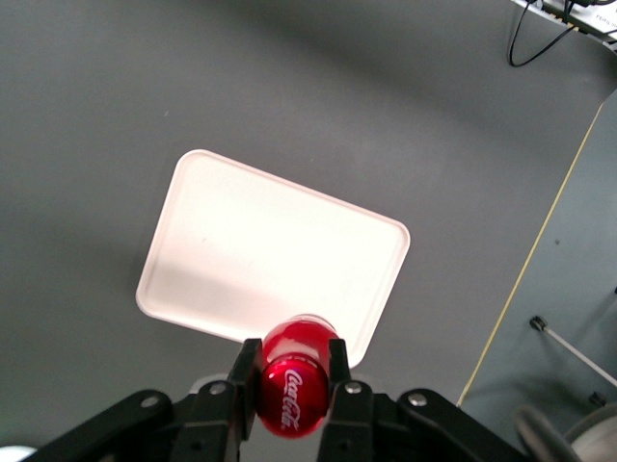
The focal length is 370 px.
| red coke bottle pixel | 292,384 |
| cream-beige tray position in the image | 270,261 |
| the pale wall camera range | not in the image |
